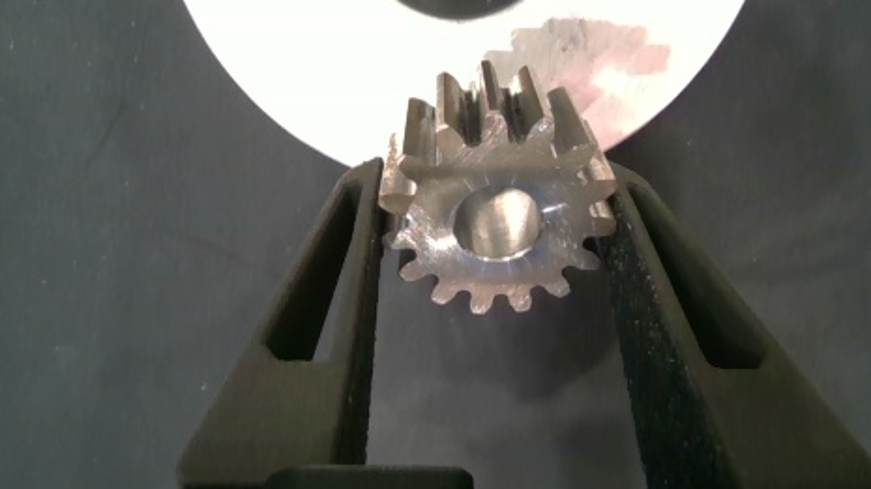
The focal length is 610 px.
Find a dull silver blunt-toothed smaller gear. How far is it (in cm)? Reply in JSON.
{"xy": [495, 210], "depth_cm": 10.9}
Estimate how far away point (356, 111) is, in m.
0.156
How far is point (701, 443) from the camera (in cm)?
7.1
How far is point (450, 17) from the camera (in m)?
0.148
